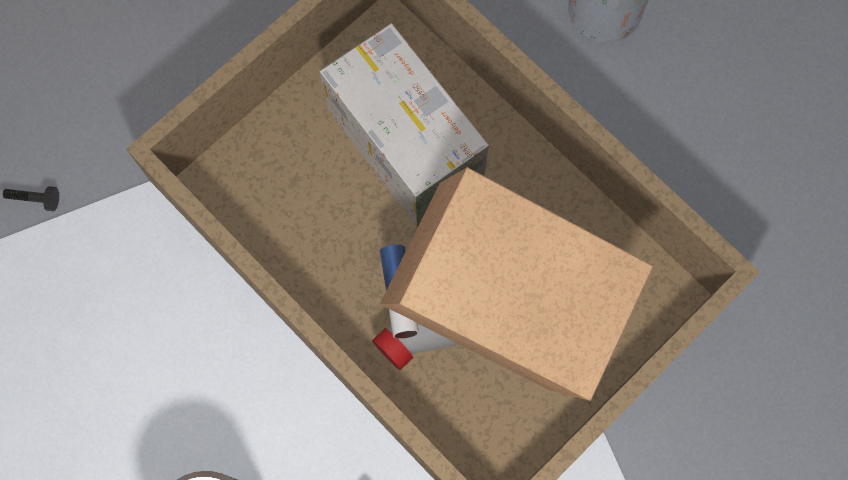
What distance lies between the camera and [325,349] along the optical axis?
0.781 meters

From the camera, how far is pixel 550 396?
84.4cm

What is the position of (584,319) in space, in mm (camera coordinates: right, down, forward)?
(102, 50, 719)

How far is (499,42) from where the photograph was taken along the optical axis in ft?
2.763

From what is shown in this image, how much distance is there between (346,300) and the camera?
86.4 cm

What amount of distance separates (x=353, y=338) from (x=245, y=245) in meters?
0.112

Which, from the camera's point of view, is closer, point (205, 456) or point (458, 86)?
point (205, 456)

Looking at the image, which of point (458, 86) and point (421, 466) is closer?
point (421, 466)

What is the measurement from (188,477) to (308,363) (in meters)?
0.163

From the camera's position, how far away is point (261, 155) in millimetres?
895

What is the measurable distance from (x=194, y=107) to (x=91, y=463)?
0.272 metres

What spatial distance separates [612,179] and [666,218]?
0.174ft

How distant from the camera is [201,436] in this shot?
840 mm

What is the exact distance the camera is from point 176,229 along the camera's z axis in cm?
88.3

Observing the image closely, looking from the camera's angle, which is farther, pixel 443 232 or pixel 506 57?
pixel 506 57

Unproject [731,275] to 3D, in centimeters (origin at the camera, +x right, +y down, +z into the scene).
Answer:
(21.8, 2.5, 80.6)

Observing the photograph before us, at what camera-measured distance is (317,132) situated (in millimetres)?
900
